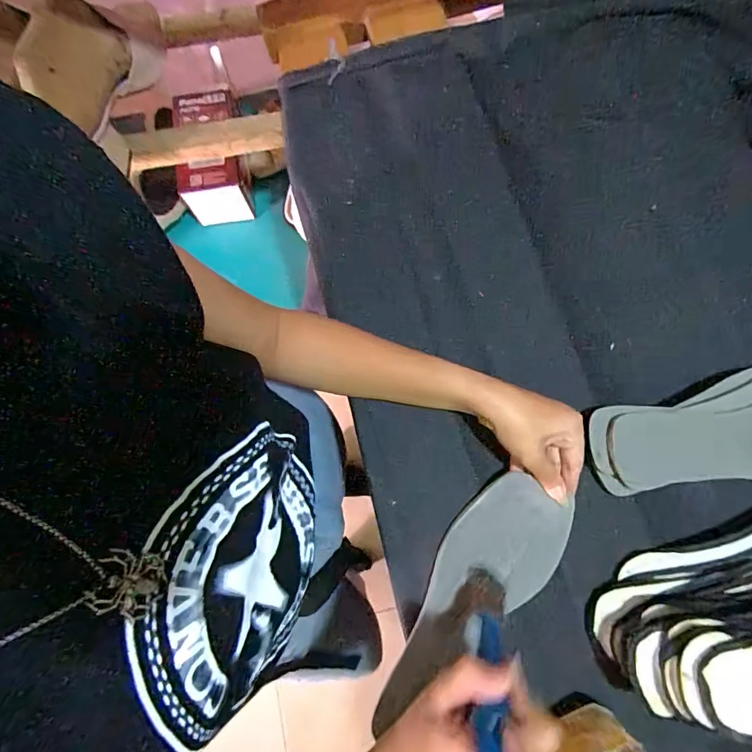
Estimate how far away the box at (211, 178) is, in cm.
70.8
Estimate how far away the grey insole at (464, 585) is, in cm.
36.6
